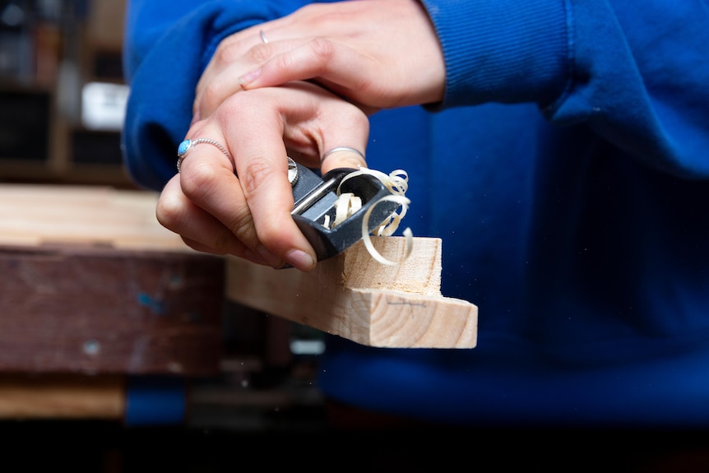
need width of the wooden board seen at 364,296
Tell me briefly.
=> 41 mm or so.
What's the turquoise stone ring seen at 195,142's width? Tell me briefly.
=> That'd be about 20 mm.
